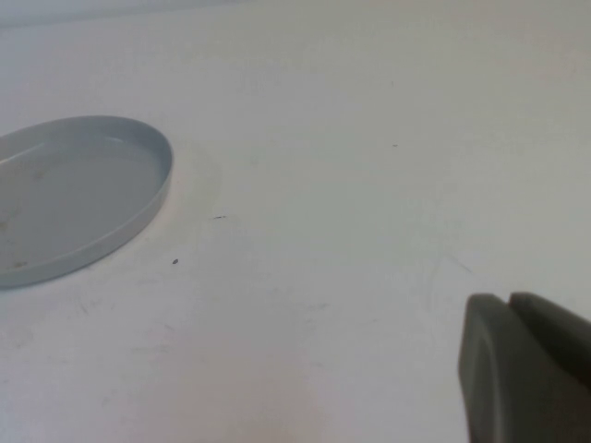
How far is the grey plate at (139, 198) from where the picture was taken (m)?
0.388m.
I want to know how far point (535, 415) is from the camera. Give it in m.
0.073m.
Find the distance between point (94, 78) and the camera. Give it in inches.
21.7in.
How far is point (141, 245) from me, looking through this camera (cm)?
35.2cm.
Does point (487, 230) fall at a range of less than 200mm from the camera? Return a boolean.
False
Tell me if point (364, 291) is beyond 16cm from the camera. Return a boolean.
True
